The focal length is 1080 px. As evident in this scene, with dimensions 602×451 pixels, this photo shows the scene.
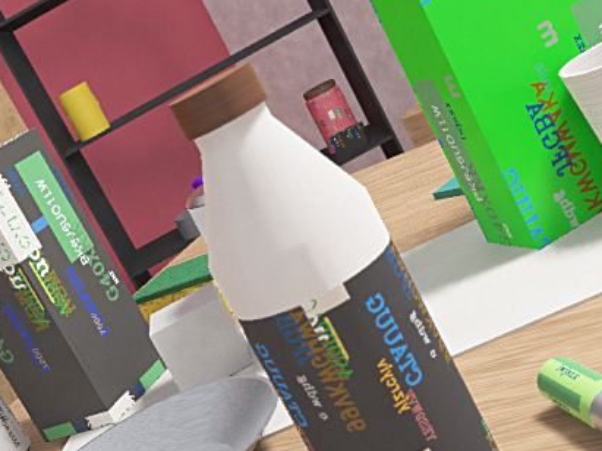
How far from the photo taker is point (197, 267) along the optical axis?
840 millimetres

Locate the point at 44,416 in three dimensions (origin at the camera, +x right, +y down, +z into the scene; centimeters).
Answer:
(-17.2, 12.9, 71.0)

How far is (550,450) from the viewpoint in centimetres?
40.9

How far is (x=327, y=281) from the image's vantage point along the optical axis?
339 millimetres

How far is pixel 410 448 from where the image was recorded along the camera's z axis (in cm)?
35.2

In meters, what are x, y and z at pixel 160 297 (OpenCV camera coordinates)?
(-0.109, 0.056, 0.834)

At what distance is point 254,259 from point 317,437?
0.218 feet

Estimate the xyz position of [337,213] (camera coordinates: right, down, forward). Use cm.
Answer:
(1.1, -0.4, 34.1)

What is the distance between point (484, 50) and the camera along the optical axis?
59.1 centimetres

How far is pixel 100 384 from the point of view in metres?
0.686

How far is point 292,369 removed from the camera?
1.150 ft

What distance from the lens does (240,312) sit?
1.161 ft

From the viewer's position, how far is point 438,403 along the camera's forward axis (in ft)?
1.166
